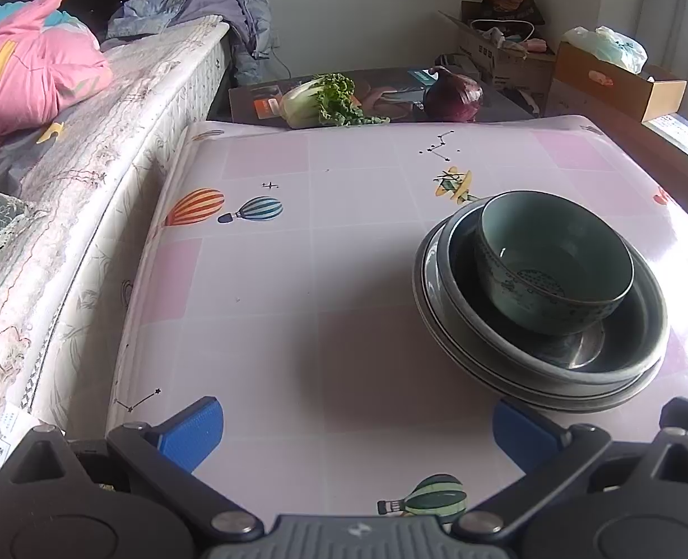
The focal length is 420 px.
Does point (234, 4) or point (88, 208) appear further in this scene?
point (234, 4)

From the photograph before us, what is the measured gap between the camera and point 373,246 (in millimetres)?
361

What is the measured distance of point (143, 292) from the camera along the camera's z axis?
0.34 meters

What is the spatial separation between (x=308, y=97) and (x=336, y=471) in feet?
1.78

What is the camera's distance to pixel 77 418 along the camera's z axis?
33.3 cm

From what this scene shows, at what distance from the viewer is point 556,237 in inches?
11.51

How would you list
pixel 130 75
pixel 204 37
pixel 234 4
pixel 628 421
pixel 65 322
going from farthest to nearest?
pixel 234 4 > pixel 204 37 > pixel 130 75 > pixel 65 322 > pixel 628 421

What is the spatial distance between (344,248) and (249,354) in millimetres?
129

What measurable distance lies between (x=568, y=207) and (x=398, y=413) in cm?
19.9

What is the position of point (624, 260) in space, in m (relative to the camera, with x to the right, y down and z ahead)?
(0.195, -0.016, 0.245)

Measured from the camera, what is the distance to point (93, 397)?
37.0 cm

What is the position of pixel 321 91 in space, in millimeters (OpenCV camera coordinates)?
(-35, -289, 596)

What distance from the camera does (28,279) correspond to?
27.6 cm

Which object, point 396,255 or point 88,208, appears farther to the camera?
point 88,208

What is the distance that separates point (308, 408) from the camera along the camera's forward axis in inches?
9.99

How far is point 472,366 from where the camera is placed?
0.761ft

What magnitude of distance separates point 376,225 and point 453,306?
6.30 inches

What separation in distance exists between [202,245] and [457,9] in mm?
1833

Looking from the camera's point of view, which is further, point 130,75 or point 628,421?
point 130,75

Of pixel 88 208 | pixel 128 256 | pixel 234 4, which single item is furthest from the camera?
pixel 234 4

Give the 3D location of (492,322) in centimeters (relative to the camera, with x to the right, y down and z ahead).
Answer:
(9.3, 2.6, 25.2)

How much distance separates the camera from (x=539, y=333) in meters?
0.25
